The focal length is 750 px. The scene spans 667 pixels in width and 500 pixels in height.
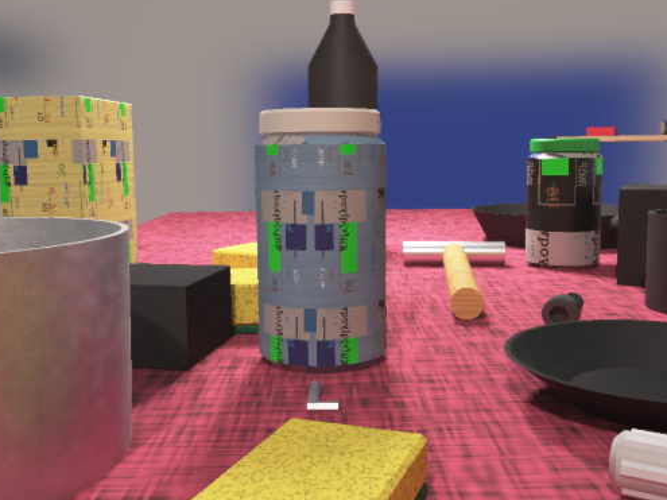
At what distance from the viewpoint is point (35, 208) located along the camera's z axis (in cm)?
56.1

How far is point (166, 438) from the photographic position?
33.9 cm

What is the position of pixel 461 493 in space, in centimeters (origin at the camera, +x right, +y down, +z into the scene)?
(4.8, 9.1, 28.0)

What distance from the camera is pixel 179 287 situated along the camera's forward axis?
43.7cm

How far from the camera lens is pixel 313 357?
0.427 metres

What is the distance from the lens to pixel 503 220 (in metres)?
0.957

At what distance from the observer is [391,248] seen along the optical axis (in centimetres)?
97.3

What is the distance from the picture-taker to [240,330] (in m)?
0.527

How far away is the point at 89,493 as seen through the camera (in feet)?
0.939

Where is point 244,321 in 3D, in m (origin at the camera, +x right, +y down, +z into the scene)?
(-0.063, 0.050, 0.527)

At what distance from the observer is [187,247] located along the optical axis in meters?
1.012

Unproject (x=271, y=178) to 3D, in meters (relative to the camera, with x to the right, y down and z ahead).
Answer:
(-0.035, -0.041, 0.424)
